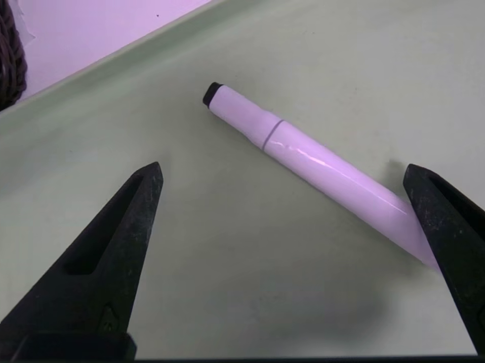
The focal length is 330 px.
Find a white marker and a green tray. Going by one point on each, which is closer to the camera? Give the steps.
White marker: pixel (310, 162), depth ≈ 13.1 cm
Green tray: pixel (62, 126), depth ≈ 18.0 cm
Compare the depths: 13.1 < 18.0
Answer: white marker
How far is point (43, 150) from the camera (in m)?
0.183
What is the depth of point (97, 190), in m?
0.172
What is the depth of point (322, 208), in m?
0.142
